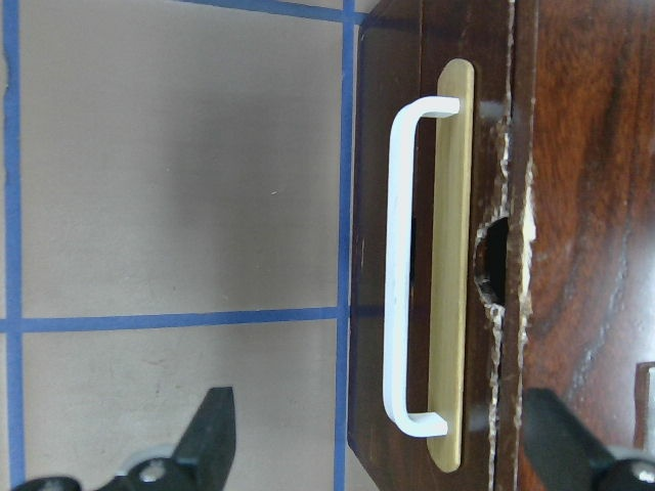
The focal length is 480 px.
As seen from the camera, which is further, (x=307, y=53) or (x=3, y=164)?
(x=307, y=53)

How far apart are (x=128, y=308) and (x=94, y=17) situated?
20.5 cm

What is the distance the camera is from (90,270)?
13.41 inches

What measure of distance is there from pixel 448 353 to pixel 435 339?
0.042 ft

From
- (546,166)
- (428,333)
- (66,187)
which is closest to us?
(546,166)

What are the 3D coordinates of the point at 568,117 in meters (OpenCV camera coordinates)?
(0.095, -0.052, 0.195)

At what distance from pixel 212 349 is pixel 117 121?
18.1cm

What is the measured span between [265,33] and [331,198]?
0.14 metres

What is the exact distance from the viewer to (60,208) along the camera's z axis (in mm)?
332

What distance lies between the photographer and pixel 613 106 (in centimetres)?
20.1

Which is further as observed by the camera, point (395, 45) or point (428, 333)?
point (395, 45)

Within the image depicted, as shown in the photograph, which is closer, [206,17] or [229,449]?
[229,449]

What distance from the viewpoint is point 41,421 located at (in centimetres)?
33.9

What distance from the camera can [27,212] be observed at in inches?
12.85

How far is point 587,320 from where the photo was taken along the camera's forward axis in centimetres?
20.5

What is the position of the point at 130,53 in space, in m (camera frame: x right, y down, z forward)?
(-0.145, -0.135, 0.337)

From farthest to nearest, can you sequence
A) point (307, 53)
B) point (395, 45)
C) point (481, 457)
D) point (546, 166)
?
1. point (307, 53)
2. point (395, 45)
3. point (481, 457)
4. point (546, 166)

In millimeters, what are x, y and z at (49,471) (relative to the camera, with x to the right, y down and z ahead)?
(-207, 164, 344)

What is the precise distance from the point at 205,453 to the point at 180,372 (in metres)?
0.27

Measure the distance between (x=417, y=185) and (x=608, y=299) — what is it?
0.373 feet

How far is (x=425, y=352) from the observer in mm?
262

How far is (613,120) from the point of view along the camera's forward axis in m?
0.20

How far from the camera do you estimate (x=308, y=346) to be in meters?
0.39
